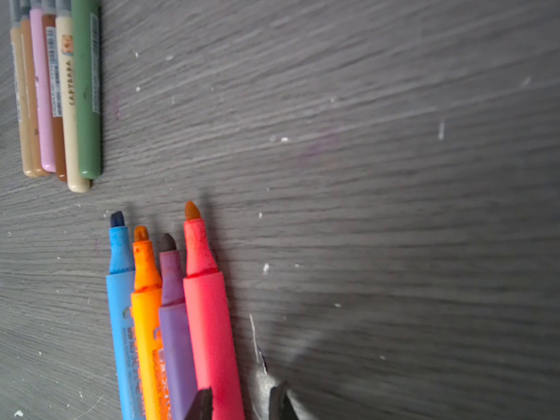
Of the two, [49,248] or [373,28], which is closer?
[373,28]

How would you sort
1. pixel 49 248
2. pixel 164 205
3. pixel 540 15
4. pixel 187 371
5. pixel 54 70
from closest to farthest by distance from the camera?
pixel 540 15 → pixel 187 371 → pixel 164 205 → pixel 54 70 → pixel 49 248

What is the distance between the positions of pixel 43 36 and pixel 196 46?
0.10 meters

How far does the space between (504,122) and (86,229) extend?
0.573ft

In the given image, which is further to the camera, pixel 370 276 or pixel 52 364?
pixel 52 364

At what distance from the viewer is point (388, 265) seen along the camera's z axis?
8.8 cm

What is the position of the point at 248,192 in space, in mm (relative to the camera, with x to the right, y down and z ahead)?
(-12, -5, 107)

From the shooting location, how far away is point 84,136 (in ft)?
0.45

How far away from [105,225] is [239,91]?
94mm

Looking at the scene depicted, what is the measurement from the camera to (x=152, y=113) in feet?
0.42

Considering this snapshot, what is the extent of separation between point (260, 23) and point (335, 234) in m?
0.07

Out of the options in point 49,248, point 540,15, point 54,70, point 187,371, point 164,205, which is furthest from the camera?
point 49,248

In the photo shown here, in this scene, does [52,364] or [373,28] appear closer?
[373,28]

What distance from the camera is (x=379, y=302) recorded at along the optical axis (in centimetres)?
8.9

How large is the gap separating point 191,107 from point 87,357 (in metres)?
0.14

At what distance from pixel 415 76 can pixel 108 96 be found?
5.25 inches

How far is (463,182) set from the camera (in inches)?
3.21

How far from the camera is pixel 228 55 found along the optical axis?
0.365ft

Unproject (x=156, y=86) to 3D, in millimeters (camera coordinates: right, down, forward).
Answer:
(-54, -50, 127)

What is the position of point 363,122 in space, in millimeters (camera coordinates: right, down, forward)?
(23, -23, 92)

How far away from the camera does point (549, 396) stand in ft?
0.24

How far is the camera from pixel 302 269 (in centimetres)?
9.8

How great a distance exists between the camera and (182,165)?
0.395ft
